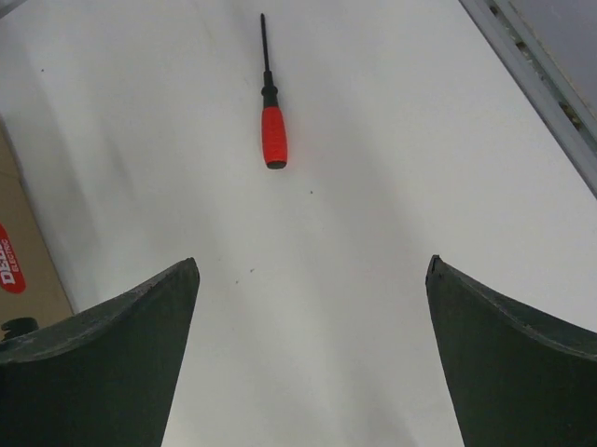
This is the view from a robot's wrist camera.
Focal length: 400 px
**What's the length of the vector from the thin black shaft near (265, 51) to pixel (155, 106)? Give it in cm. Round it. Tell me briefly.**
roughly 13 centimeters

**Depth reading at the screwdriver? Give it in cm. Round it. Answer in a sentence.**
I'd estimate 38 centimeters.

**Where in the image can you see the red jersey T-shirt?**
No red jersey T-shirt in view, so I can't say.

